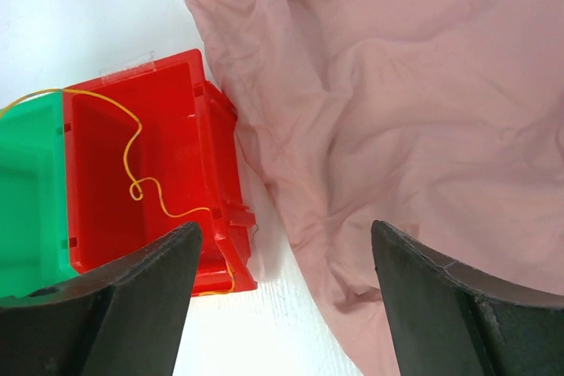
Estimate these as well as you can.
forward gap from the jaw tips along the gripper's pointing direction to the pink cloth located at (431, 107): 130 mm.
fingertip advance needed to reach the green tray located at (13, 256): 67 mm.
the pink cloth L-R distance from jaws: 112 mm to the right.
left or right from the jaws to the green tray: Left.
